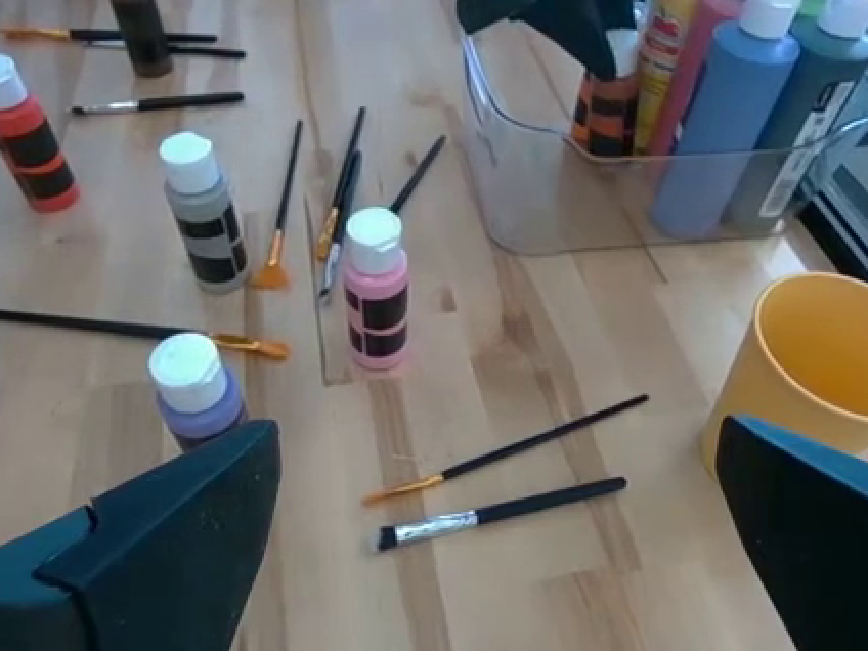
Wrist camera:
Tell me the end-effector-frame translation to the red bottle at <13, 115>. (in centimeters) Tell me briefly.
Shift 27.7 cm left, 4.2 cm up and 32.5 cm forward.
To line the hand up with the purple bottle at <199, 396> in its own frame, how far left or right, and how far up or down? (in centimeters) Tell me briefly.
Move 11.3 cm left and 6.0 cm down.
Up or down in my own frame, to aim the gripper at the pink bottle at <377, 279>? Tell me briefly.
Move the gripper down.
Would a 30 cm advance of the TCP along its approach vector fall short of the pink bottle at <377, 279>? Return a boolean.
False
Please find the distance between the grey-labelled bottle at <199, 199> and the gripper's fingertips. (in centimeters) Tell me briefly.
Estimated at 30.8 cm.
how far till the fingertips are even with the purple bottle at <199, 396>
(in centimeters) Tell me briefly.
14.7 cm ahead.
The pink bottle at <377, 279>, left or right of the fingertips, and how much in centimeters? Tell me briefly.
4.8 cm left, more or less.
